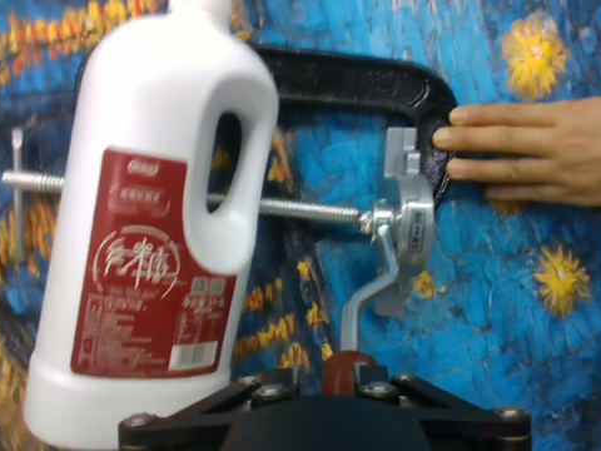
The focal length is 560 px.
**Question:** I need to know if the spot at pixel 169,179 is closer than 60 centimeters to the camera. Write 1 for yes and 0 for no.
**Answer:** 1

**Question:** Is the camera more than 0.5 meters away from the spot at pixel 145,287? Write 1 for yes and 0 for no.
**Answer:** 0

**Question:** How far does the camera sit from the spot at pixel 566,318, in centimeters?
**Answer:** The camera is 46.6 centimeters from the spot at pixel 566,318.

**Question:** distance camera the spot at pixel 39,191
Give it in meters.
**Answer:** The spot at pixel 39,191 sits about 0.419 meters away.

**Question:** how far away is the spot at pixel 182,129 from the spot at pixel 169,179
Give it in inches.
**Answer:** About 1.2 inches apart.

